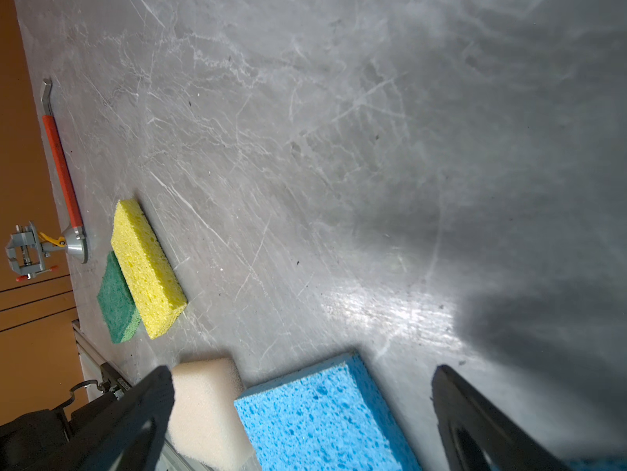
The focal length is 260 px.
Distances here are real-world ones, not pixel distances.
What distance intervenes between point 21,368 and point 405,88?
33.42 inches

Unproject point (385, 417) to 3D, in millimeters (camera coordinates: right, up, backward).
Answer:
(36, -85, -136)

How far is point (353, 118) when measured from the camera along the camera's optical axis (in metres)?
0.13

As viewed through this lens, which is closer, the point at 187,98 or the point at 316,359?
the point at 316,359

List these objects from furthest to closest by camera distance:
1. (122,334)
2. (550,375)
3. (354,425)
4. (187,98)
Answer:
(122,334) > (187,98) > (354,425) > (550,375)

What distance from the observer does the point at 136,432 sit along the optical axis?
7.5 centimetres

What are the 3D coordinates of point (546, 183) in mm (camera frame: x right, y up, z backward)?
(78, 16, -92)

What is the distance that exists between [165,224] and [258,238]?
13.2 cm

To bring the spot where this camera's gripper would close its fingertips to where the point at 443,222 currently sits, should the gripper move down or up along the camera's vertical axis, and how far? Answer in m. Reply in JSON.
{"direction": "up", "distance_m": 0.054}

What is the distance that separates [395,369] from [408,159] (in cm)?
9.6

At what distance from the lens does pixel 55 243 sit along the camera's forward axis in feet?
1.34

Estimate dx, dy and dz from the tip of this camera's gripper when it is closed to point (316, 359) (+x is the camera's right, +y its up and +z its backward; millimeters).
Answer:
(5, -23, -69)

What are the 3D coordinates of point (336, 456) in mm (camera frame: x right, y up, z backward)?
(12, -114, -150)

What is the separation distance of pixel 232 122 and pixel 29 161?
62.0cm

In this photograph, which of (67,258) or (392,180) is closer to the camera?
(392,180)

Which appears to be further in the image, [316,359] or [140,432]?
[316,359]

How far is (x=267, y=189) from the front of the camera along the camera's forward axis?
0.17 meters

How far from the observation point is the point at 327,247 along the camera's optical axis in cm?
14.7

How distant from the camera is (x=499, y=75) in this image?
3.69 inches

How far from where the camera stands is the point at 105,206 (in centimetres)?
34.1

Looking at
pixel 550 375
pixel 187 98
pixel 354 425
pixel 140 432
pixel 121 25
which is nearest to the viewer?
pixel 140 432

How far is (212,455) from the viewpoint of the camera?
21.4cm

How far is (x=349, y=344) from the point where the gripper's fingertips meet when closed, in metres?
0.06

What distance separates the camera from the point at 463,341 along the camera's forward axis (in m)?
0.12

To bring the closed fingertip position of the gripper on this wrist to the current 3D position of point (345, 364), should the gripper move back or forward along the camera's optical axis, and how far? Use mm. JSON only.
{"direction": "forward", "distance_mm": 41}

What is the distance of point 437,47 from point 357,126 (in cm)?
4.0

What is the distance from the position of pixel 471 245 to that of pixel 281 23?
13.9 cm
